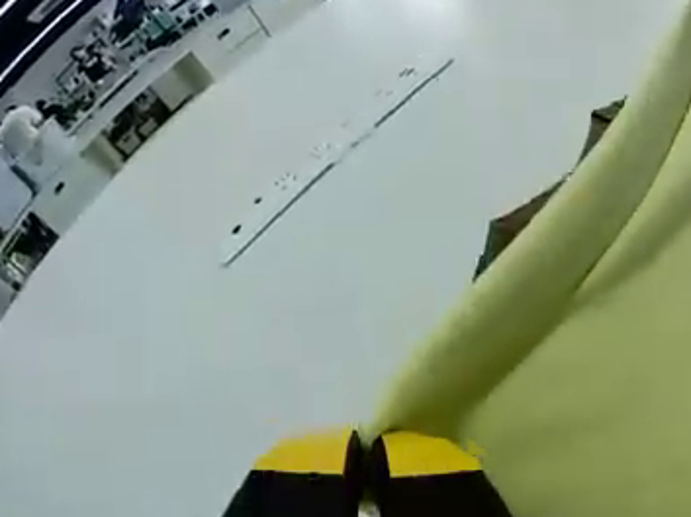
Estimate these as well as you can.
The camera's distance to the broad white table near <167, 286> comes out to 14 inches.
The camera's distance to the spot at pixel <208, 286> comes out to 13 inches.
The camera's distance to the spot at pixel <265, 378> comes out to 9 inches.
The camera's distance to the spot at pixel <496, 44> comes out to 14 inches.
The camera's distance to the spot at pixel <325, 351> comes out to 9 inches.
The camera's distance to the spot at pixel <130, 328> comes out to 14 inches.
From the viewpoint of this photo, the spot at pixel <400, 423> is 5 inches away.
In camera coordinates, the spot at pixel <224, 304> has a depth of 12 inches.
